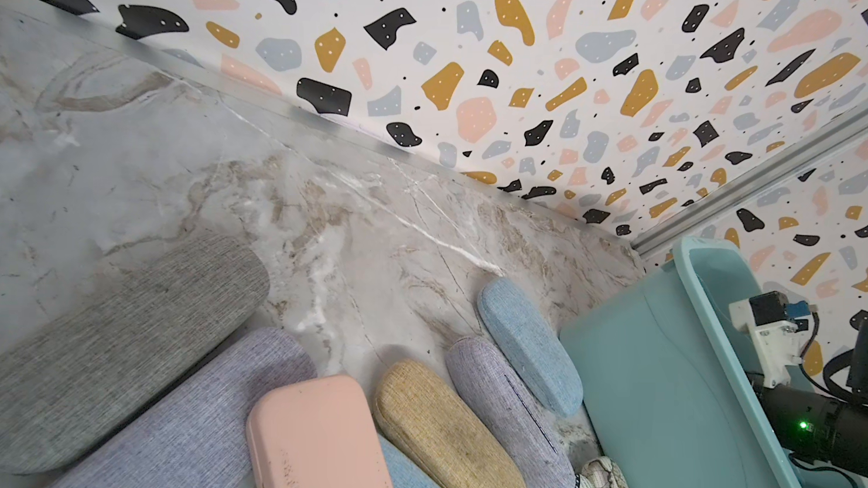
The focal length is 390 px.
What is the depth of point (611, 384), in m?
0.420
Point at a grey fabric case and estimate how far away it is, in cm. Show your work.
Position in the image: (48, 399)
Opposite edges: (81, 310), (145, 405)
Size in pixels = √((145 - 81)² + (405 - 310)²) = 115 px
Real size ≈ 5.7 cm
Depth = focal length × real size / size in pixels = 390 × 5.7 / 115 = 19.3 cm
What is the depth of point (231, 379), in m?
0.231
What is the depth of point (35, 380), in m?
0.185
